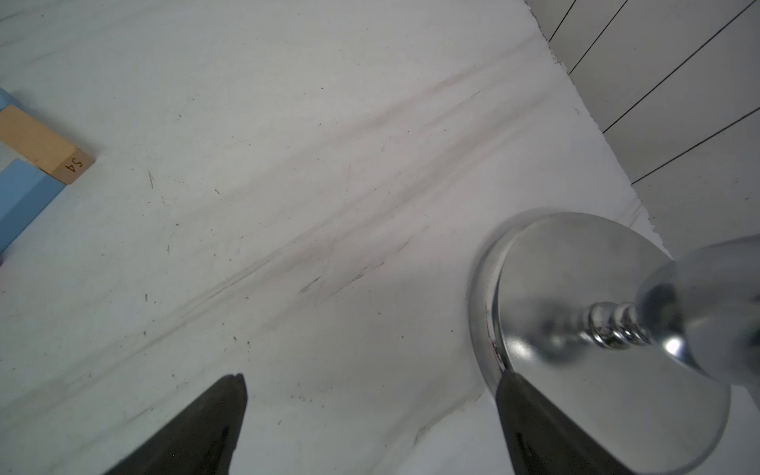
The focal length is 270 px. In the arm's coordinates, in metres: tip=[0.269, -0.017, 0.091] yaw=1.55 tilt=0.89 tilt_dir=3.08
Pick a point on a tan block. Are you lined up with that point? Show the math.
Tan block: at (59, 157)
Where the gripper would land if lowered vertically: (368, 380)
Offset right in the image: about -0.223 m
Offset up in the image: about 0.130 m
Image right, in the arm's axes = (cos(yaw), sin(yaw)) = (cos(1.55), sin(1.55)) = (0.021, 1.000)
Image up, in the arm's axes = (-sin(yaw), cos(yaw)) = (-1.000, 0.021)
Move = offset right * image right + offset up * image up = -0.223 * (0.021, 1.000) + 0.130 * (-1.000, 0.021) = (-0.135, -0.220) m
New position = tip + move = (0.269, -0.017) + (-0.135, -0.220) = (0.134, -0.237) m
Distance to move = sqrt((-0.135)^2 + (-0.220)^2) = 0.258 m
Lined up (within 0.02 m)? 0.258 >= 0.02, so no
